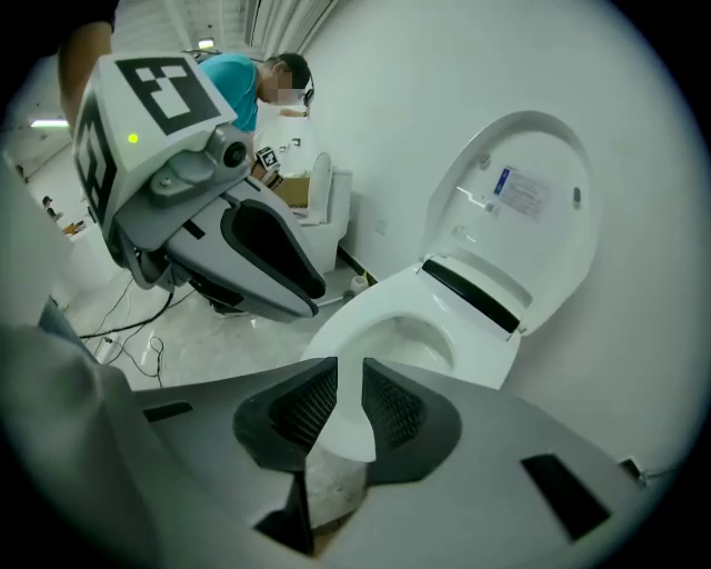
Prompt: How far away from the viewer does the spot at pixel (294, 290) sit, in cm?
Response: approx. 10.6 centimeters

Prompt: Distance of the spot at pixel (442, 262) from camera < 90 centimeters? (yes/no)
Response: yes

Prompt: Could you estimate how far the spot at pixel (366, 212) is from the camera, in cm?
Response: approx. 106.5 centimeters

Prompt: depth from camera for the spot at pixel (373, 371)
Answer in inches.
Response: approx. 3.6 inches

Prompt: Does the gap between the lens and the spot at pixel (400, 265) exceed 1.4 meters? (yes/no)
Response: no

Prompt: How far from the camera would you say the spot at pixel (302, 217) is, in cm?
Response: approx. 112.3 centimeters

